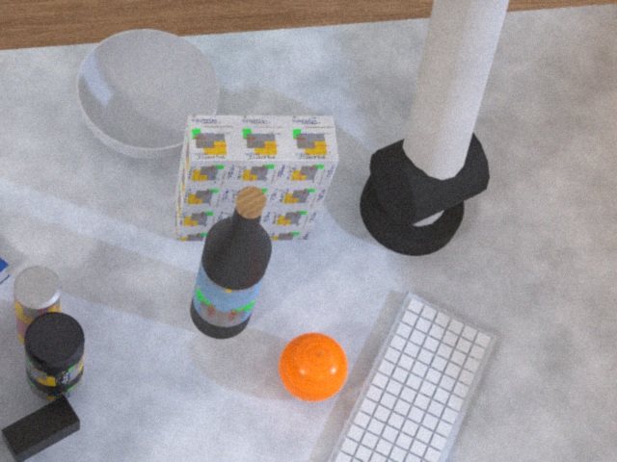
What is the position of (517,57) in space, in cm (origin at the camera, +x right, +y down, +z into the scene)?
(30.2, -25.2, 187.6)

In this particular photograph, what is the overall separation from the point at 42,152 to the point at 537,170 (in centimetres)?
67.1

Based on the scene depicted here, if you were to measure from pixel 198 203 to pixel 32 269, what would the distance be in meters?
0.22

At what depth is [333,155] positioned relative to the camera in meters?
1.50

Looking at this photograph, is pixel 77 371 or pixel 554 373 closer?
pixel 77 371

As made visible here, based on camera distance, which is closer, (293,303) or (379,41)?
(293,303)

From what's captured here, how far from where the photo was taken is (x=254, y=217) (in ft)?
4.47

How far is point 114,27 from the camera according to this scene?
257.2cm

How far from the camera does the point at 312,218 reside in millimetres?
1629

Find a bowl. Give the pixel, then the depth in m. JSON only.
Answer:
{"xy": [145, 91], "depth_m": 1.737}

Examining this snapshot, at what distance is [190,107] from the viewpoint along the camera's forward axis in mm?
1725

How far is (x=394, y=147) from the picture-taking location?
1.60m

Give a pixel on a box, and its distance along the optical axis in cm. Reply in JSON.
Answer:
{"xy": [40, 429], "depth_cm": 147.7}

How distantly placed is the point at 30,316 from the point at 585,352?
27.95 inches

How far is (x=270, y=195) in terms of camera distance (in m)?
1.56

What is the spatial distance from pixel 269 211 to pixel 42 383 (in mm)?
345

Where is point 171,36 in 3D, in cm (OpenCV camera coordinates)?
(-18.0, -25.5, 169.7)

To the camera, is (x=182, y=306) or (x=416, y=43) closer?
(x=182, y=306)

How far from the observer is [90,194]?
1.66m
